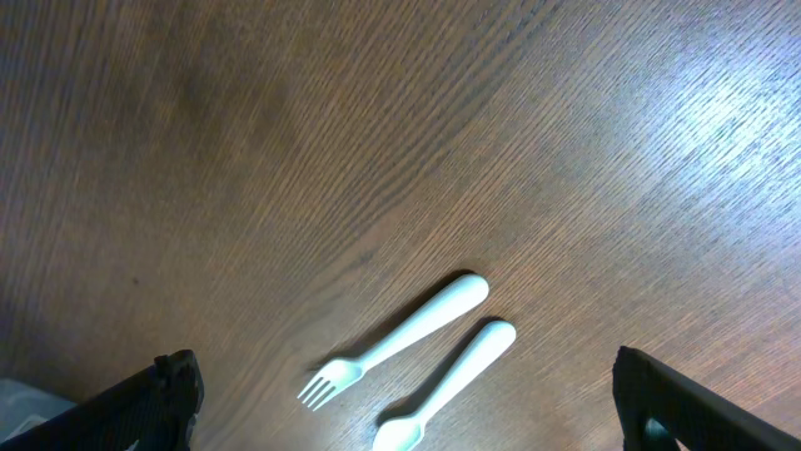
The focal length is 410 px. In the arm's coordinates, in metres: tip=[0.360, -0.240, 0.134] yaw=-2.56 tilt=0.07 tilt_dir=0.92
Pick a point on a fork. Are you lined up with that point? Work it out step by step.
Fork: at (463, 295)
Spot straight below the gripper: (414, 175)
Gap right in the picture ≈ 0.032 m
Gap up in the picture ≈ -0.074 m
Picture right, in the arm's axes = (cos(yaw), sin(yaw)) = (cos(-2.56), sin(-2.56)) = (-0.836, -0.549)
Picture up, in the arm's axes = (-sin(yaw), cos(yaw)) = (0.549, -0.836)
Move = gap right × picture right + gap up × picture up = 0.032 × (-0.836, -0.549) + (-0.074) × (0.549, -0.836) = (-0.067, 0.044) m
New position = tip + move = (0.360, -0.240) + (-0.067, 0.044) = (0.293, -0.196) m
Length of the move = √((-0.067)² + 0.044²) = 0.080 m
Lined up (within 0.02 m)? 0.080 ≥ 0.02, so no
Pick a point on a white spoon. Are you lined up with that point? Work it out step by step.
White spoon: at (471, 361)
Spot straight below the gripper: (414, 175)
Gap right in the picture ≈ 0.041 m
Gap up in the picture ≈ -0.127 m
Picture right, in the arm's axes = (cos(yaw), sin(yaw)) = (cos(-2.56), sin(-2.56)) = (-0.836, -0.549)
Picture up, in the arm's axes = (-sin(yaw), cos(yaw)) = (0.549, -0.836)
Move = gap right × picture right + gap up × picture up = 0.041 × (-0.836, -0.549) + (-0.127) × (0.549, -0.836) = (-0.104, 0.084) m
New position = tip + move = (0.360, -0.240) + (-0.104, 0.084) = (0.256, -0.156) m
Length of the move = √((-0.104)² + 0.084²) = 0.134 m
Lined up (within 0.02 m)? 0.134 ≥ 0.02, so no
